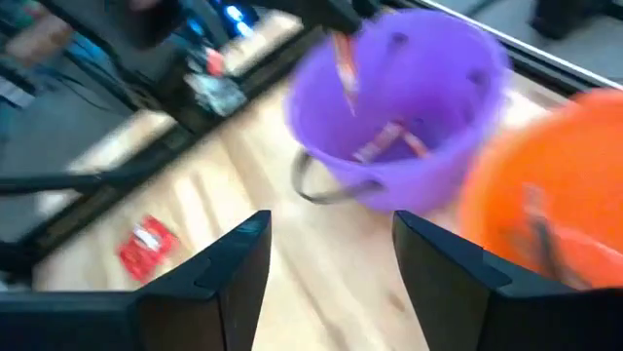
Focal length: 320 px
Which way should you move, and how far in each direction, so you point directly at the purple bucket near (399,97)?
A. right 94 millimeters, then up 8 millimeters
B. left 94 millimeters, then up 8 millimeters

A

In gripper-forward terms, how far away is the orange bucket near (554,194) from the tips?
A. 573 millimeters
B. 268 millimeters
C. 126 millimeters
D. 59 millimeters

C

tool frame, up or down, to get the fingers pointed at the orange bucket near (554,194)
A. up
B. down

B

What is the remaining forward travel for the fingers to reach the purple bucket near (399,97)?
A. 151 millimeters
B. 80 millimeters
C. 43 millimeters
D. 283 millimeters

D

